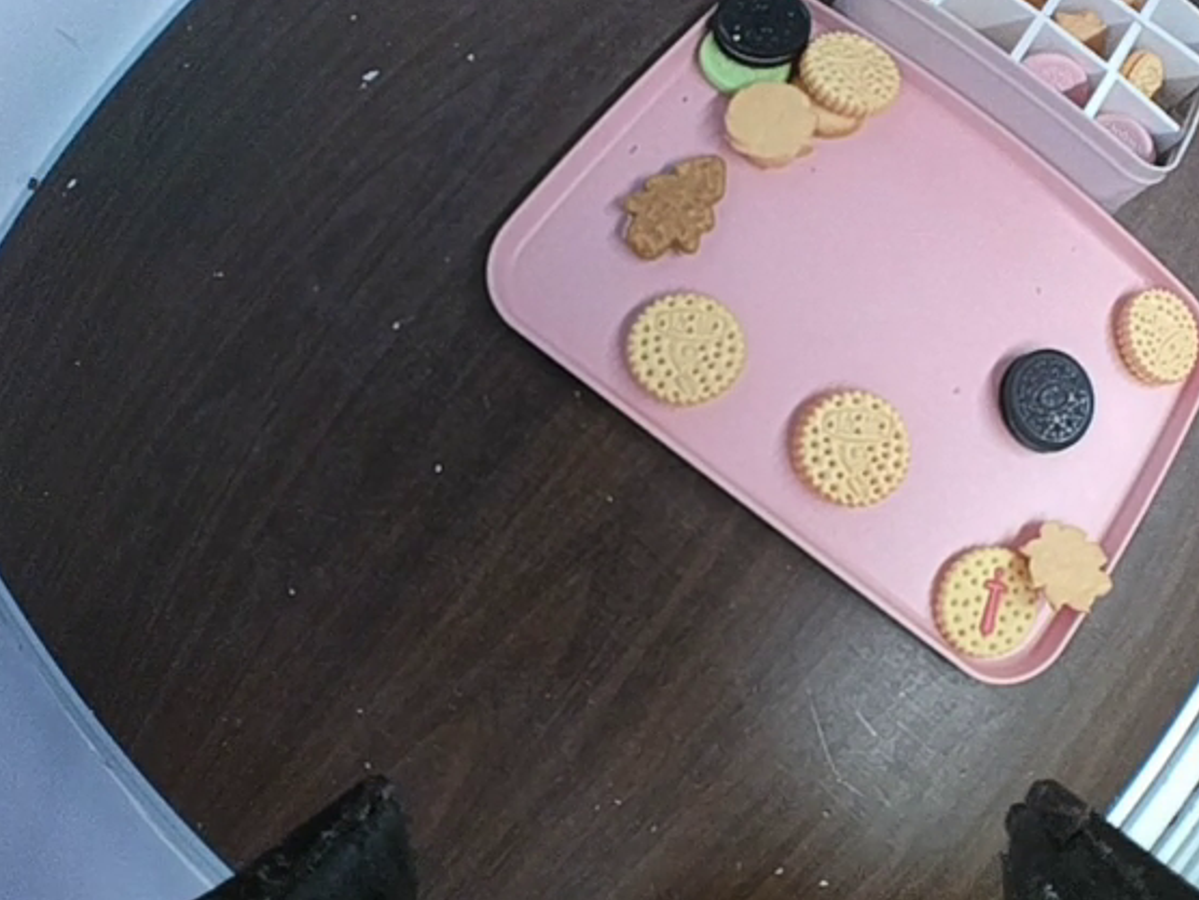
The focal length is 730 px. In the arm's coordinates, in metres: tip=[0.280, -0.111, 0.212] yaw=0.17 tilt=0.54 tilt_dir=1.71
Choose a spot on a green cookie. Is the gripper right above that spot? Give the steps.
Green cookie: pixel (729, 76)
Going straight down, the gripper lands at: (702, 640)
Offset right in the picture ≈ 0.013 m
Offset up in the picture ≈ 0.253 m
Picture right, in the arm's axes = (cos(yaw), sin(yaw)) = (cos(0.17), sin(0.17)) = (0.986, 0.169)
Picture up, in the arm's axes = (-sin(yaw), cos(yaw)) = (-0.169, 0.986)
Move = offset right × picture right + offset up × picture up = 0.013 × (0.986, 0.169) + 0.253 × (-0.169, 0.986) = (-0.030, 0.252) m
Target = tip + move = (0.280, -0.111) + (-0.030, 0.252) = (0.250, 0.141) m
Distance to move = √((-0.030)² + 0.252²) = 0.254 m
Lined up (within 0.02 m)? 0.254 ≥ 0.02, so no
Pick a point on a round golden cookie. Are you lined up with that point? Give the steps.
Round golden cookie: pixel (686, 346)
Going straight down, the gripper lands at: (702, 640)
Offset right in the picture ≈ -0.006 m
Offset up in the picture ≈ 0.120 m
Picture right, in the arm's axes = (cos(yaw), sin(yaw)) = (cos(0.17), sin(0.17)) = (0.986, 0.169)
Picture up, in the arm's axes = (-sin(yaw), cos(yaw)) = (-0.169, 0.986)
Move = offset right × picture right + offset up × picture up = -0.006 × (0.986, 0.169) + 0.120 × (-0.169, 0.986) = (-0.026, 0.117) m
Target = tip + move = (0.280, -0.111) + (-0.026, 0.117) = (0.254, 0.006) m
Distance to move = √((-0.026)² + 0.117²) = 0.120 m
Lined up (within 0.02 m)? 0.120 ≥ 0.02, so no
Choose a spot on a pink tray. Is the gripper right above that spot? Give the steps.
Pink tray: pixel (921, 251)
Going straight down, the gripper lands at: (702, 640)
Offset right in the picture ≈ 0.100 m
Offset up in the picture ≈ 0.170 m
Picture right, in the arm's axes = (cos(yaw), sin(yaw)) = (cos(0.17), sin(0.17)) = (0.986, 0.169)
Picture up, in the arm's axes = (-sin(yaw), cos(yaw)) = (-0.169, 0.986)
Move = offset right × picture right + offset up × picture up = 0.100 × (0.986, 0.169) + 0.170 × (-0.169, 0.986) = (0.070, 0.185) m
Target = tip + move = (0.280, -0.111) + (0.070, 0.185) = (0.350, 0.074) m
Distance to move = √(0.070² + 0.185²) = 0.198 m
Lined up (within 0.02 m)? 0.198 ≥ 0.02, so no
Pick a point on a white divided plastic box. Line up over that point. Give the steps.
White divided plastic box: pixel (973, 44)
Going straight down, the gripper lands at: (702, 640)
Offset right in the picture ≈ 0.120 m
Offset up in the picture ≈ 0.254 m
Picture right, in the arm's axes = (cos(yaw), sin(yaw)) = (cos(0.17), sin(0.17)) = (0.986, 0.169)
Picture up, in the arm's axes = (-sin(yaw), cos(yaw)) = (-0.169, 0.986)
Move = offset right × picture right + offset up × picture up = 0.120 × (0.986, 0.169) + 0.254 × (-0.169, 0.986) = (0.075, 0.271) m
Target = tip + move = (0.280, -0.111) + (0.075, 0.271) = (0.355, 0.160) m
Distance to move = √(0.075² + 0.271²) = 0.281 m
Already lined up (within 0.02 m)? 0.281 ≥ 0.02, so no
